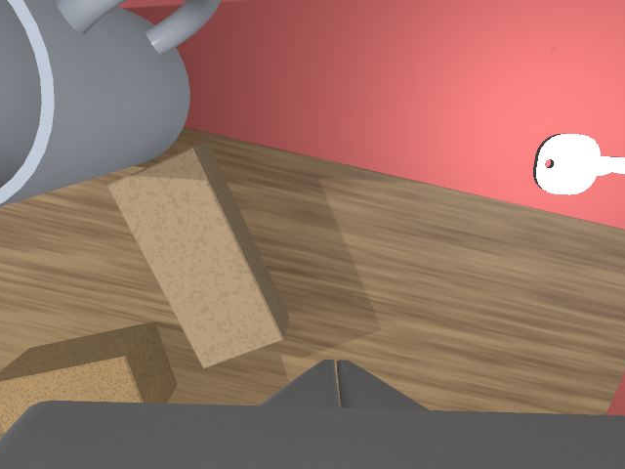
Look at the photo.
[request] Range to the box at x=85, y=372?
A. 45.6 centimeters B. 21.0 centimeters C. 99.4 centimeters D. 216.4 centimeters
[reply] B
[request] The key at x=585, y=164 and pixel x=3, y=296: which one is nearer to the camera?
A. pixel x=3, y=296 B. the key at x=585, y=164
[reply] B
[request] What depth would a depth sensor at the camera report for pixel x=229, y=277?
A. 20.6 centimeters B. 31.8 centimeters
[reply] A
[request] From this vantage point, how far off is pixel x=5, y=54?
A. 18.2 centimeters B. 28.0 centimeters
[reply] A
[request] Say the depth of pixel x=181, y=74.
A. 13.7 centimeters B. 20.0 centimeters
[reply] B
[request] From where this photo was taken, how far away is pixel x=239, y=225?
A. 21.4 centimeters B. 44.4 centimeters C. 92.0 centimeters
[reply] A
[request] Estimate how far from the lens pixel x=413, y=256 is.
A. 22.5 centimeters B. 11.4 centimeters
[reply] A
